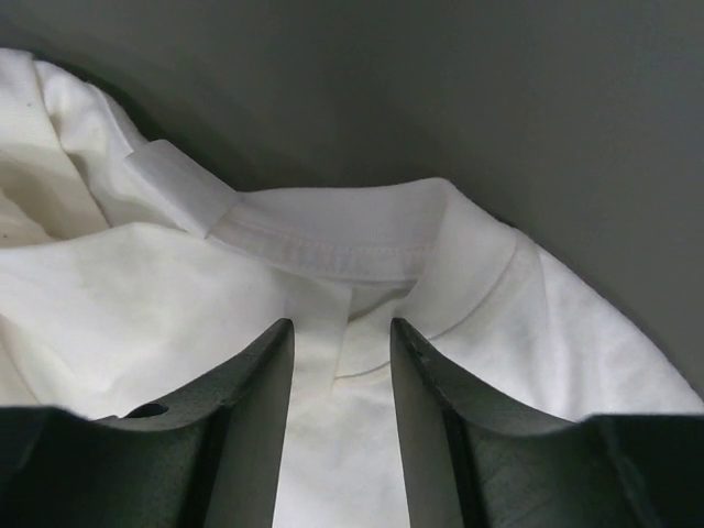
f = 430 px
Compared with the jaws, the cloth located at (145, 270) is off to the left.
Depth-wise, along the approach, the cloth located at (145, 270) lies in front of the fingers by 0.020 m.
